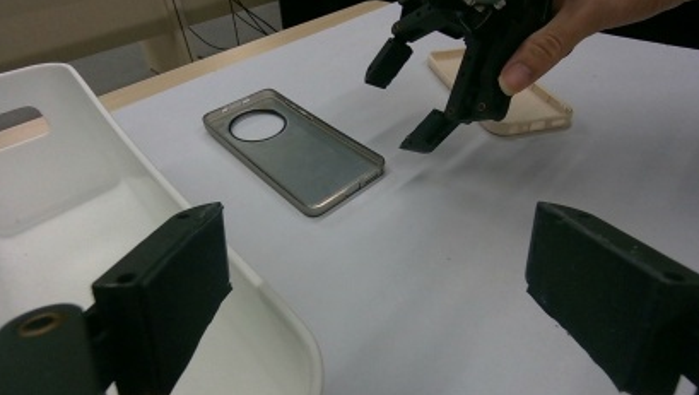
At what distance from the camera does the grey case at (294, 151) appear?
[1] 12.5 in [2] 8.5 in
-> [1]
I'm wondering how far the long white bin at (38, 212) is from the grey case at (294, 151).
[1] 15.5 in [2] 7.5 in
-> [2]
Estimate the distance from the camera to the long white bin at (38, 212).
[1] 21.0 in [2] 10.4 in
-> [2]
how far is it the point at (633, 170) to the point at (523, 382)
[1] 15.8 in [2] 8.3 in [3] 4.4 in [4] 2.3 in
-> [2]
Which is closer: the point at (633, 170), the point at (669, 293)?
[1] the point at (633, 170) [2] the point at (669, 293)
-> [2]
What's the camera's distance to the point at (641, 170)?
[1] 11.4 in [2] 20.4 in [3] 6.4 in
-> [1]
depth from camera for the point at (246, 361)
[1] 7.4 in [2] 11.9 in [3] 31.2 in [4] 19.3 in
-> [1]
